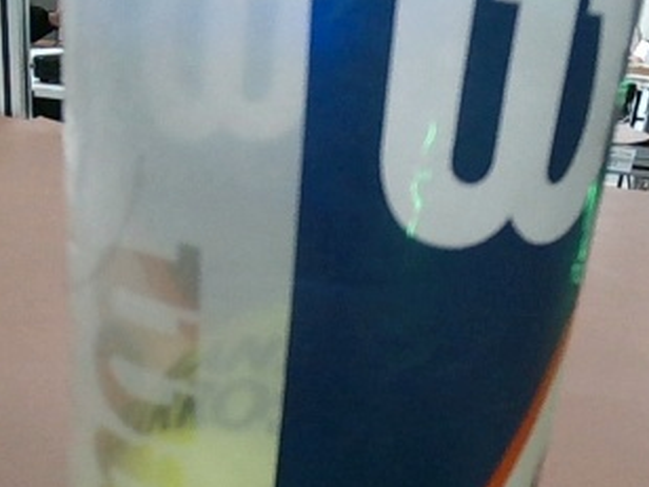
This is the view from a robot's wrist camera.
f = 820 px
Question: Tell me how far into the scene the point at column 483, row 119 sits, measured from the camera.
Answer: About 8.4 centimeters.

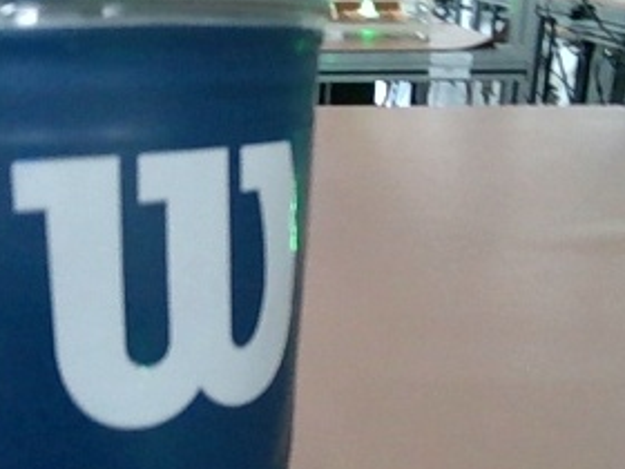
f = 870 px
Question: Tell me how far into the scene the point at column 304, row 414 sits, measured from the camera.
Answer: About 42.4 centimeters.

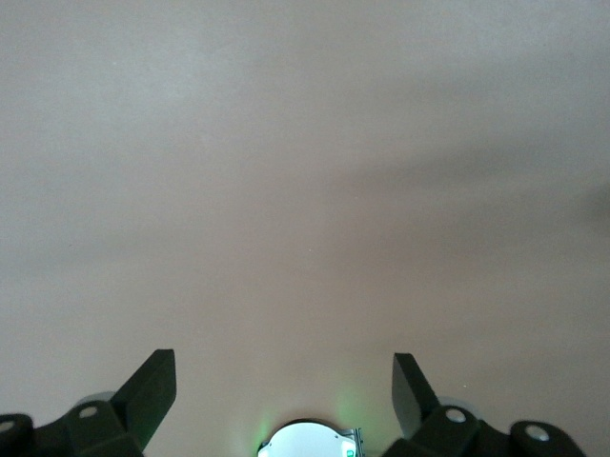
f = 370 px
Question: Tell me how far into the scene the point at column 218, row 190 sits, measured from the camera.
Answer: About 51.2 centimeters.

